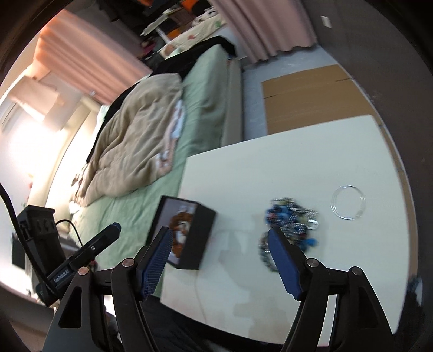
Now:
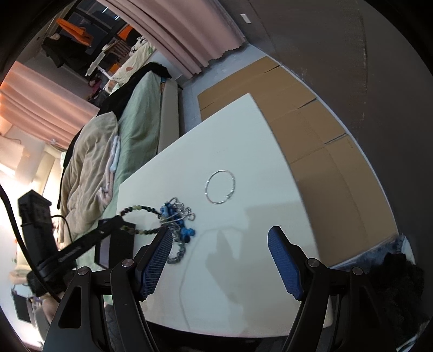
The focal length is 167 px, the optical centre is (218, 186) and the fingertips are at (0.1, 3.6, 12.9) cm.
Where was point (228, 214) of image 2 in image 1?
[356, 233]
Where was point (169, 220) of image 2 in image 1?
[288, 223]
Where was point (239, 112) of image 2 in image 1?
[359, 132]
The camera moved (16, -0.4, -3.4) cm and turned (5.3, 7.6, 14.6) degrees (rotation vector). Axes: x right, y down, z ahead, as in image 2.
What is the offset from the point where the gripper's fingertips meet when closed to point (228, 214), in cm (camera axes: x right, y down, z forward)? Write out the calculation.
Match in image 1: (356, 233)
Lens distortion: too large to triangulate
Depth by eye ≈ 21.5 cm
Right of the camera = (x - centre x) × depth / focal length = (228 - 218) × 21.5 / 167 = 1.3 cm
Down from the camera = (y - centre y) × depth / focal length = (214 - 186) × 21.5 / 167 = 3.6 cm
Offset = (right, down, depth) - fingertips = (1.3, 3.6, 21.5) - (0.1, 3.6, 12.9) = (1.2, 0.0, 8.6) cm
Between the fingers? no
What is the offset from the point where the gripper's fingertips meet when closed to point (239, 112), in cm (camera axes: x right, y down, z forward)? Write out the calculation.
Match in image 1: (359, 132)
Lens distortion: too large to triangulate
Depth by eye ≈ 26.4 cm
Right of the camera ≈ 3.6 cm
Down from the camera ≈ -12.6 cm
Offset = (right, down, depth) - fingertips = (3.6, -12.6, 26.4) - (0.1, 3.6, 12.9) = (3.5, -16.2, 13.5) cm
Between the fingers? no
